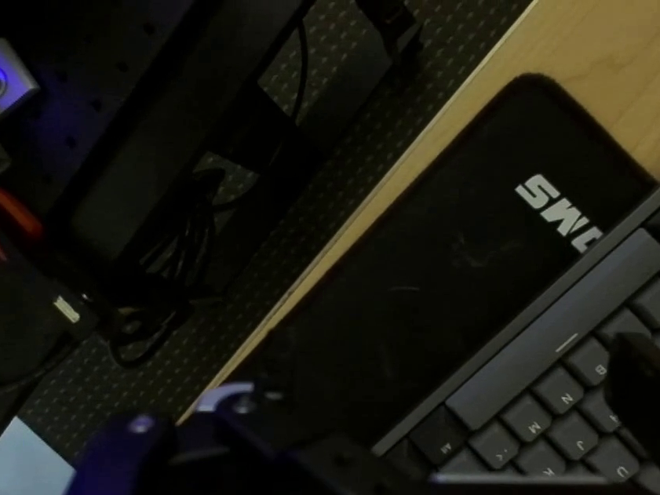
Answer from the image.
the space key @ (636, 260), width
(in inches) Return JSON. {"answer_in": 0.8}
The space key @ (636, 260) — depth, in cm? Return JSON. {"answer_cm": 25.3}
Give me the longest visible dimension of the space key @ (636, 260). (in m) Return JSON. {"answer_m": 0.117}
